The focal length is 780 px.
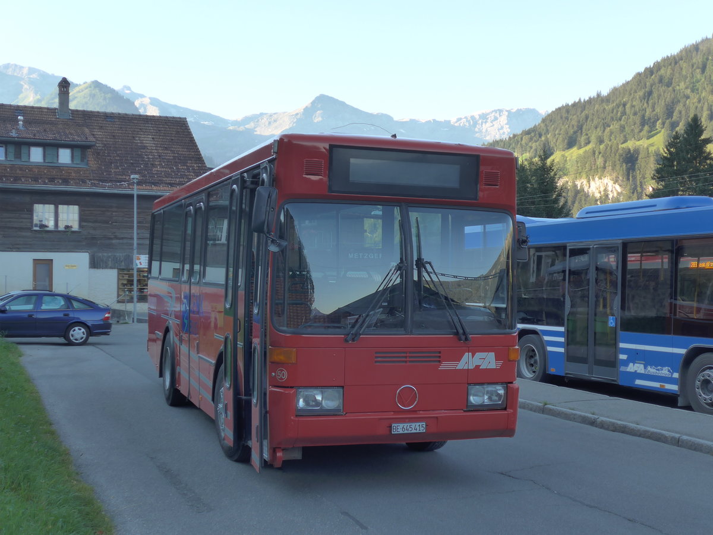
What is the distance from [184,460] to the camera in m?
7.88

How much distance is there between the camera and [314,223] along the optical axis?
20.8ft

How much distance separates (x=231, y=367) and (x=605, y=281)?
7.79 metres

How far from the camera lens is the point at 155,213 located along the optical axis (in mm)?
13258

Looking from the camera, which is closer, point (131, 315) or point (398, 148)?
point (398, 148)

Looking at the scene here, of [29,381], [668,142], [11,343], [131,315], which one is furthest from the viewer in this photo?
[668,142]

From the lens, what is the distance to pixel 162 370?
11.8 meters

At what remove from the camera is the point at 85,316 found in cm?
2375

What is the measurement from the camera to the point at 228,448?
765cm

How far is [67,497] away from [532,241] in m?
10.7

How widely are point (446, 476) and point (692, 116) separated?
80.2 metres

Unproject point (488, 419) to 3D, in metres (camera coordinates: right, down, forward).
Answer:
(1.12, 1.30, 6.65)

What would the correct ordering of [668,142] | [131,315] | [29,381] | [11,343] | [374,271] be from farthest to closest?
[668,142] > [131,315] > [11,343] > [29,381] > [374,271]

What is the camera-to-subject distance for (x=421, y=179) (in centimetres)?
670

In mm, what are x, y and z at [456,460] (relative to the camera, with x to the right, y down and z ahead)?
(1012, 1949, 7875)

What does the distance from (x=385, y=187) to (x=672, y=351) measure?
22.5 ft

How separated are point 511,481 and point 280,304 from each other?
2722 millimetres

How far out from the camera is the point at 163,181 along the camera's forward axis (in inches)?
1857

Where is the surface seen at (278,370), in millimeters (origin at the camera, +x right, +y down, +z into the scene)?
(-622, 821, 6207)

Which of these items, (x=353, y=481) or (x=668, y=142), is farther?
(x=668, y=142)

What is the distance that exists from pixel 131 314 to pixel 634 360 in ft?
115

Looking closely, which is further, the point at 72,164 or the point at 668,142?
the point at 668,142

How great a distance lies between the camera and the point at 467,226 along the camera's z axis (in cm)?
683
